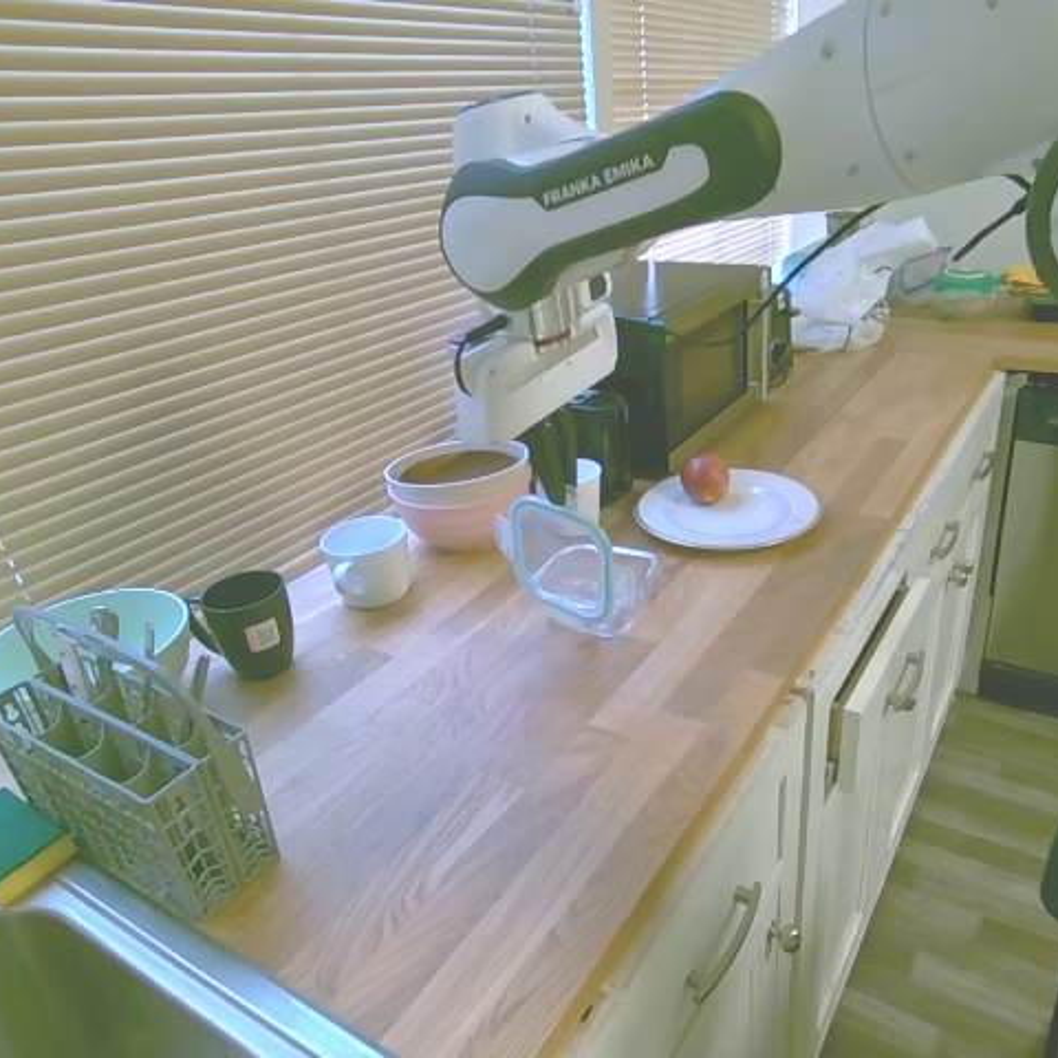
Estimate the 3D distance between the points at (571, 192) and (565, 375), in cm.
27.0
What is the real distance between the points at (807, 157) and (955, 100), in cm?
7.8
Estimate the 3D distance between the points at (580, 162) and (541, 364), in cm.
25.7
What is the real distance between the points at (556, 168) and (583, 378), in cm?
29.2
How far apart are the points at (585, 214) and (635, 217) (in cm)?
3.5
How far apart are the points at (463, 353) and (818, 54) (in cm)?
34.7
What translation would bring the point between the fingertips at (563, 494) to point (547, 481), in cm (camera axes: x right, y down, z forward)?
-1.4, -1.2, -1.4
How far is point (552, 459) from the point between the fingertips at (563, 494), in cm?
5.1
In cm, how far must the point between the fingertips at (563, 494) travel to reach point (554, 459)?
5.1
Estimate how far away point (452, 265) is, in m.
0.598
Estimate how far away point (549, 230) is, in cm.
54.5
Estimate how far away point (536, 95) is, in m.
0.657
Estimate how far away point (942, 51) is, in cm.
41.0
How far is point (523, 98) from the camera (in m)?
0.649
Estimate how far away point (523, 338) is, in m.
0.731
